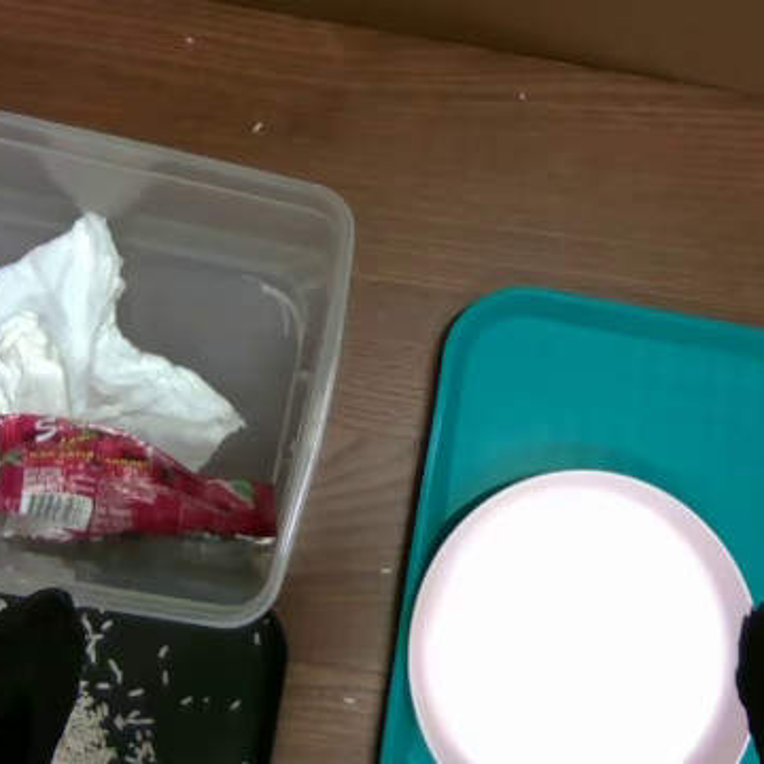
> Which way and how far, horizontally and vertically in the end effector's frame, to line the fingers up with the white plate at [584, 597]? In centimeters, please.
right by 9.3, down by 19.5
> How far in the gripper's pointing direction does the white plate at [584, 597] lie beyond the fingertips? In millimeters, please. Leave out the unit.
213
